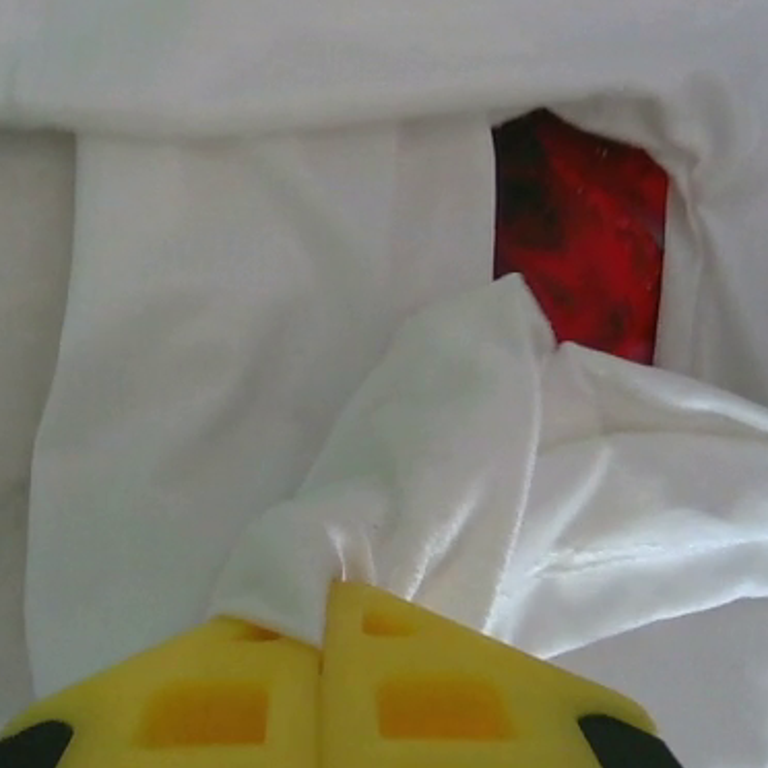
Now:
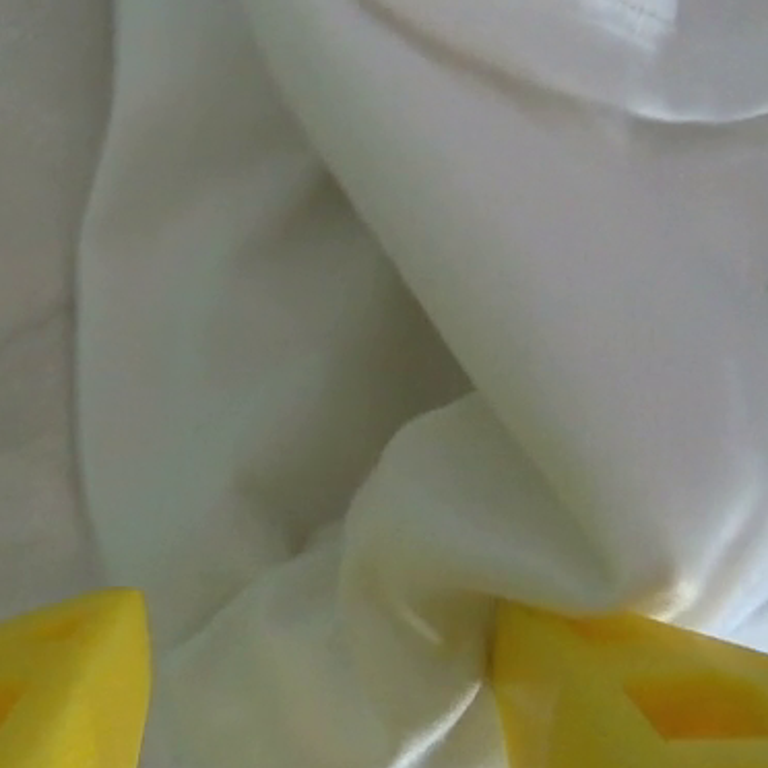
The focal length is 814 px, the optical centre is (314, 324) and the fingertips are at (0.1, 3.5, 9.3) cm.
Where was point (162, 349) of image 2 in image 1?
[97, 521]
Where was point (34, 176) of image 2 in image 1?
[5, 381]
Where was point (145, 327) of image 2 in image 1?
[85, 502]
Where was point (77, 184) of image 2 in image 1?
[40, 387]
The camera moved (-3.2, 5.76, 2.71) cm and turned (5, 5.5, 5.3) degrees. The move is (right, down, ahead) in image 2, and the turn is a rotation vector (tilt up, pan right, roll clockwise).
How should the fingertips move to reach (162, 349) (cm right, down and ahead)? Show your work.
In image 1: (97, 521)
Lens distortion: small
With the camera's turn undone = (97, 521) rotated by (-5, -5.5, -5.3) degrees = (28, 630)
Shift in y = 630 - 349 = 281 px
Pixels from centre = 630 - 324 = 306 px
Depth = (focal length * move down - pixels from centre * move ahead) / shift = (814 * 5.76 - 306 * 2.71) / 281 = (4688.64 - 829.26) / 281 = 3859.38 / 281 = 13.7 cm
Right of the camera = (x - centre x) * depth / focal length = (162 - 314) * 13.7 / 814 = -2.6 cm
Down from the camera = (y - centre y) * depth / focal length = (349 - 324) * 13.7 / 814 = 0.4 cm
Offset = (right, down, depth) - fingertips = (-2.6, 0.4, 13.7) - (0.1, 3.5, 9.3) = (-2.7, -3.1, 4.4) cm
If I closed now, would that point be between the fingertips? no
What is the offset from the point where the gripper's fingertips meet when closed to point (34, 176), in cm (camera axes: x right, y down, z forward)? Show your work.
In image 1: (5, 381)
Lens distortion: small
With the camera's turn undone = (5, 381) rotated by (-5, -5.5, -5.3) degrees = (-82, 491)
Shift in y = 491 - 176 = 315 px
Pixels from centre = 491 - 324 = 167 px
Depth = (focal length * move down - pixels from centre * move ahead) / shift = (814 * 5.76 - 167 * 2.71) / 315 = (4688.64 - 452.57) / 315 = 4236.07 / 315 = 13.4 cm
Right of the camera = (x - centre x) * depth / focal length = (34 - 314) * 13.4 / 814 = -4.6 cm
Down from the camera = (y - centre y) * depth / focal length = (176 - 324) * 13.4 / 814 = -2.4 cm
Offset = (right, down, depth) - fingertips = (-4.6, -2.4, 13.4) - (0.1, 3.5, 9.3) = (-4.7, -5.9, 4.1) cm
If I closed now, would that point be between the fingertips? no
